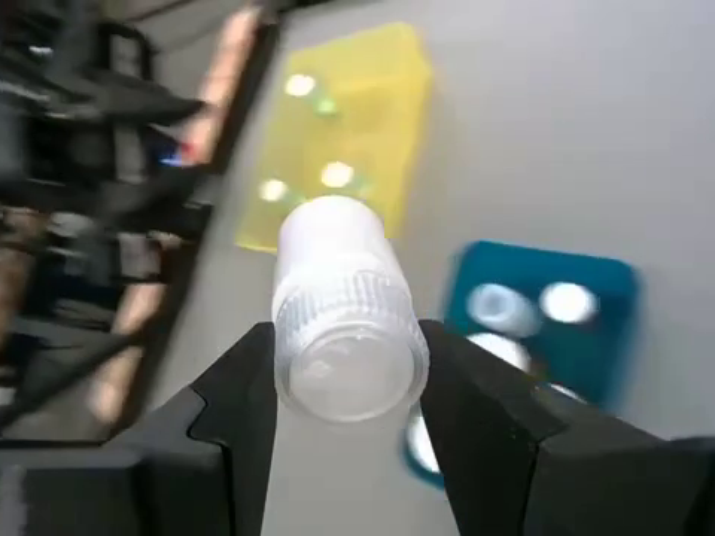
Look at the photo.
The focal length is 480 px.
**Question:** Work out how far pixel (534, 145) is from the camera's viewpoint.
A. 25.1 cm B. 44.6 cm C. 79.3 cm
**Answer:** B

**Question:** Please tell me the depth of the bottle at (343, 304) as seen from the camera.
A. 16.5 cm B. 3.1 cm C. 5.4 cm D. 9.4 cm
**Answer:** D

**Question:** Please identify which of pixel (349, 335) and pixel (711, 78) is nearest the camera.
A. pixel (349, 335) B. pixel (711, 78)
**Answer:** A

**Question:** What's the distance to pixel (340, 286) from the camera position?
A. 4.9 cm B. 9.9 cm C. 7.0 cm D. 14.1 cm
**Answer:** B

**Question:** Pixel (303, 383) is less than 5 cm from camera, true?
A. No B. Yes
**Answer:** A

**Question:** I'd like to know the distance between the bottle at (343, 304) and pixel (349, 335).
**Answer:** 0.6 cm

